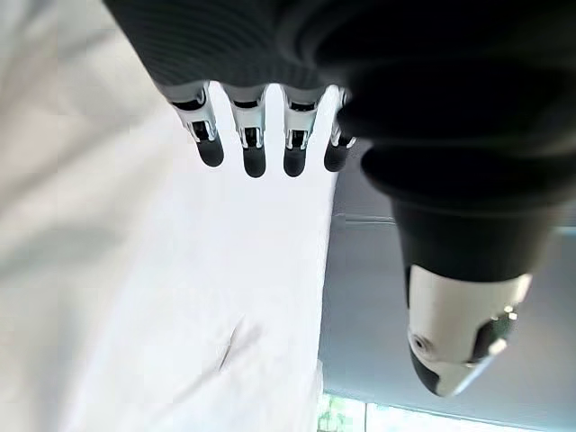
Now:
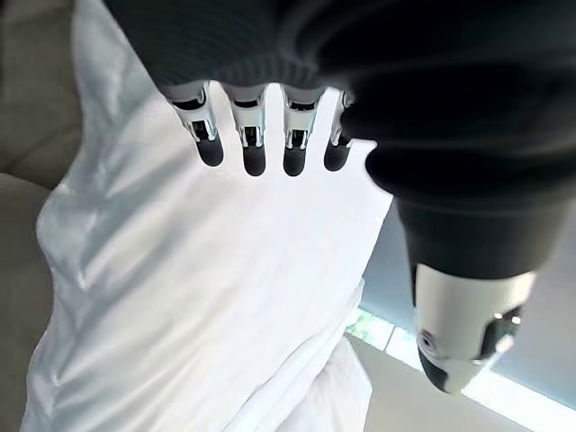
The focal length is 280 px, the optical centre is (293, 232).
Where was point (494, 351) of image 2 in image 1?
on the gripper
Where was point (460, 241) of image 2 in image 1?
on the gripper
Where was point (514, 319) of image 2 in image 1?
on the gripper
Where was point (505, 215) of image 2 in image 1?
on the gripper
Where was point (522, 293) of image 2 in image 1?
on the gripper
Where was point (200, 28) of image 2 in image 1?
on the gripper
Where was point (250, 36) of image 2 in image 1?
on the gripper
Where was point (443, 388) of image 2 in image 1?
on the gripper
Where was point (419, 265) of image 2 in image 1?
on the gripper
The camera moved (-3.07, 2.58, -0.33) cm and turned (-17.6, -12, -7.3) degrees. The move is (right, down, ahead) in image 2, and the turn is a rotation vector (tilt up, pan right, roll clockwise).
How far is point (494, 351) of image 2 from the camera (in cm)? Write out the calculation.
In image 1: it moves with the camera, so can't triangulate
Depth by eye ~ 7.8 cm
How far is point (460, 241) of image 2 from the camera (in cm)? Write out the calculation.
In image 1: it moves with the camera, so can't triangulate
Depth by eye ~ 6.2 cm
